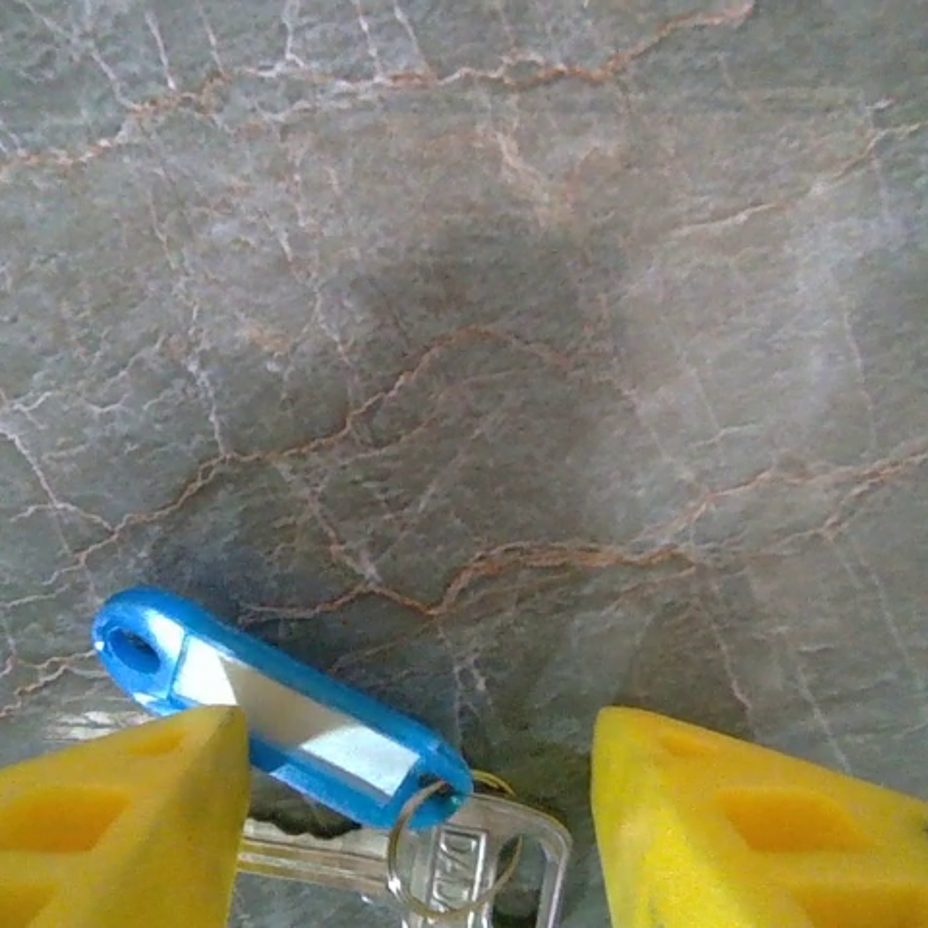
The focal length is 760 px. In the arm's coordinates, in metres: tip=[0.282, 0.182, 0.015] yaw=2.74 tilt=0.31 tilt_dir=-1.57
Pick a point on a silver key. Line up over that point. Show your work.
Silver key: pixel (505, 874)
Where the gripper would land: (422, 741)
Error right in the image ≈ 0.010 m
Error up in the image ≈ -0.019 m
Image right, in the arm's axes = (cos(yaw), sin(yaw)) = (cos(2.74), sin(2.74)) = (-0.920, 0.391)
Image up, in the arm's axes = (-sin(yaw), cos(yaw)) = (-0.391, -0.920)
Move = error right × image right + error up × image up = 0.010 × (-0.920, 0.391) + (-0.019) × (-0.391, -0.920) = (-0.002, 0.021) m
Target = tip + move = (0.282, 0.182) + (-0.002, 0.021) = (0.280, 0.203) m
Length of the move = √((-0.002)² + 0.021²) = 0.021 m
Lined up before moving (within 0.02 m)? 0.021 ≥ 0.02, so no
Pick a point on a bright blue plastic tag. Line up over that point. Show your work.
Bright blue plastic tag: pixel (277, 706)
Where the gripper would land: (422, 741)
Error right in the image ≈ -0.017 m
Error up in the image ≈ 0.006 m
Image right, in the arm's axes = (cos(yaw), sin(yaw)) = (cos(2.74), sin(2.74)) = (-0.920, 0.391)
Image up, in the arm's axes = (-sin(yaw), cos(yaw)) = (-0.391, -0.920)
Move = error right × image right + error up × image up = -0.017 × (-0.920, 0.391) + 0.006 × (-0.391, -0.920) = (0.013, -0.012) m
Target = tip + move = (0.282, 0.182) + (0.013, -0.012) = (0.295, 0.170) m
Length of the move = √(0.013² + (-0.012)²) = 0.018 m
Lined up before moving (within 0.02 m)? 0.018 < 0.02, so yes
